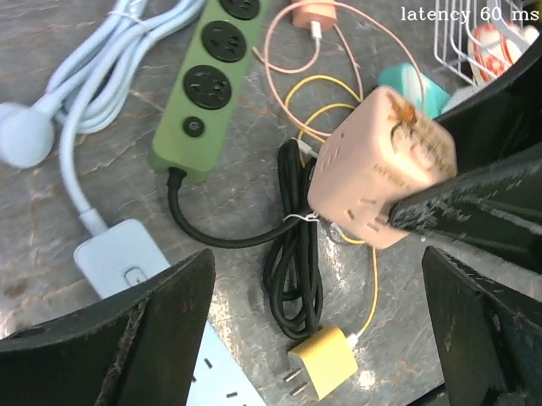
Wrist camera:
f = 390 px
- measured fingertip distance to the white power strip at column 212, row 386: 17 centimetres
